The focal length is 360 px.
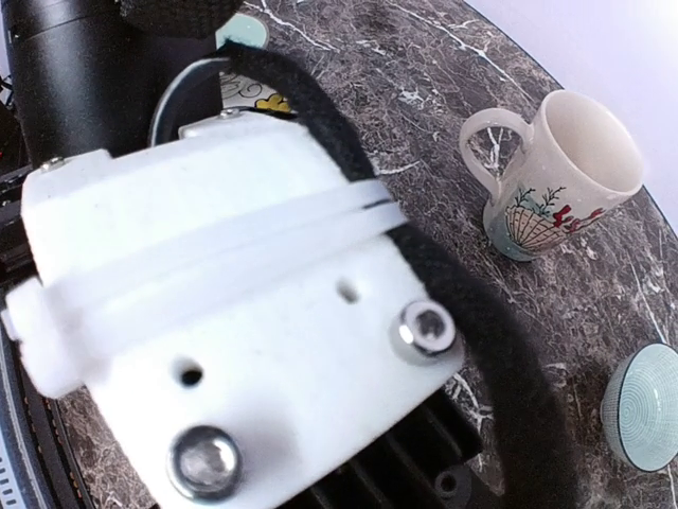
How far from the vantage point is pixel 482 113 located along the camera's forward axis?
22.1 cm

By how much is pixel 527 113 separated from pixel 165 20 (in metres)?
0.44

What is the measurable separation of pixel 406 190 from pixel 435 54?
231 millimetres

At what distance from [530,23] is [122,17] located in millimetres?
593

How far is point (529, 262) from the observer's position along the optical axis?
1.009ft

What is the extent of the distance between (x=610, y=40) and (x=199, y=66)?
20.89 inches

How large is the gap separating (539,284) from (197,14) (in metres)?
0.34

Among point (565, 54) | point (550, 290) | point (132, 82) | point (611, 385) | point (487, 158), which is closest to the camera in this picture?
point (132, 82)

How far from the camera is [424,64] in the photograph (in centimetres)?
40.7

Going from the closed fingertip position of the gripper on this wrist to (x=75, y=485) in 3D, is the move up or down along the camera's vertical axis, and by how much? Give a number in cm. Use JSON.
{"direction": "down", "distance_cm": 14.9}

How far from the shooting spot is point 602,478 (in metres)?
0.23

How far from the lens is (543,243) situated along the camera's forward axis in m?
0.26

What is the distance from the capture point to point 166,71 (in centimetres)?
6.8

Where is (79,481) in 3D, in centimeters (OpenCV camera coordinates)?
(-21.7, 19.7, 22.2)

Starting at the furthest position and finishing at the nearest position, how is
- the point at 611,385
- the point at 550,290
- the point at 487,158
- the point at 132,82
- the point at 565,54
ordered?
the point at 565,54
the point at 487,158
the point at 550,290
the point at 611,385
the point at 132,82

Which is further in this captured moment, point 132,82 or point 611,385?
point 611,385

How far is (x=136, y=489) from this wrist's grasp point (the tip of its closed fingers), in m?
0.25

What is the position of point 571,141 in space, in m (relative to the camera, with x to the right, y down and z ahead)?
(0.196, -0.092, 0.238)

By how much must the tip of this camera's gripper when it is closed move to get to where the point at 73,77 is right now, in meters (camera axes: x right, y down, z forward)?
(-0.053, -0.088, -0.038)

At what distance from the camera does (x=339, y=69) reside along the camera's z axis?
1.303ft

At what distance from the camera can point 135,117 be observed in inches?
2.62

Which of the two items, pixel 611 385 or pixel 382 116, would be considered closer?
pixel 611 385

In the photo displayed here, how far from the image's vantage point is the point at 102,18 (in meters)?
0.05

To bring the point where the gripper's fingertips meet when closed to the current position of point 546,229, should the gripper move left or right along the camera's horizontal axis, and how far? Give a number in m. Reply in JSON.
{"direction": "right", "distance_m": 0.164}

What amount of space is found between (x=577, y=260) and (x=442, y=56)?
305 mm

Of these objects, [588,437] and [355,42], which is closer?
[588,437]

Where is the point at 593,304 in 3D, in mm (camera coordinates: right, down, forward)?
(262, 49, 292)
